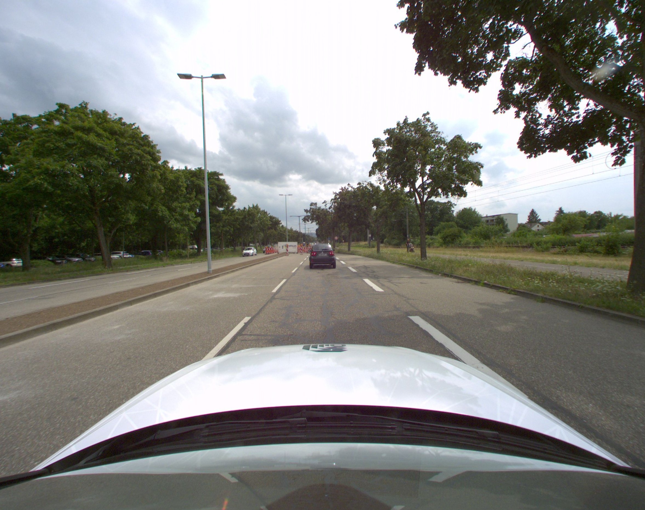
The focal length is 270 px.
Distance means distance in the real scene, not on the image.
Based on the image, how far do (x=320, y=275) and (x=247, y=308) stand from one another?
6535mm

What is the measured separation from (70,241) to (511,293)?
5823 centimetres

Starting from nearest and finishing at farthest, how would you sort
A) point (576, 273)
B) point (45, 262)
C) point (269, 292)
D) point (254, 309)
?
point (254, 309) < point (269, 292) < point (576, 273) < point (45, 262)

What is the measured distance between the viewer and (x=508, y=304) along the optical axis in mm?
6484

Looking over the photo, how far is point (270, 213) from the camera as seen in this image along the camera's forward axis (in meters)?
71.6

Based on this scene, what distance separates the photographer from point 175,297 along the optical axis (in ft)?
26.1

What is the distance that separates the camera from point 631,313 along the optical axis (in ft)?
16.6

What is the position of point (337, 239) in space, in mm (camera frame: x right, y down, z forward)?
(2730, -2893, 47605)

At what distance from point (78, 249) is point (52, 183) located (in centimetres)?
4369

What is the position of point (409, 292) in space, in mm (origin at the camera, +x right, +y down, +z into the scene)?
(2684, 1131, 8325)

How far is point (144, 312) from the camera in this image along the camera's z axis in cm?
631

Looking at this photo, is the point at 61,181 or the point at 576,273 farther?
the point at 61,181

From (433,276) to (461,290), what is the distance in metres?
3.72

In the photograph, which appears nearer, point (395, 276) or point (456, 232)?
point (395, 276)

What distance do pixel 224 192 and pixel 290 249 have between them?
47.1 feet

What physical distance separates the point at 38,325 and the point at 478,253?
27856mm

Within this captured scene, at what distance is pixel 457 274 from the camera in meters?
11.5

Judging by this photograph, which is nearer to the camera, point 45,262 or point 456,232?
point 45,262

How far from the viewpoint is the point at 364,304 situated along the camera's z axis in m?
6.75

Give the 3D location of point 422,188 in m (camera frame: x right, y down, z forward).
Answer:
(5.88, -3.87, 15.58)

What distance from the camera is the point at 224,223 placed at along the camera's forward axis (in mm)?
39319

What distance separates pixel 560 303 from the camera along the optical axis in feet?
20.9

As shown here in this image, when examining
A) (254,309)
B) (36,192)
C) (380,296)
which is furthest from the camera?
(36,192)
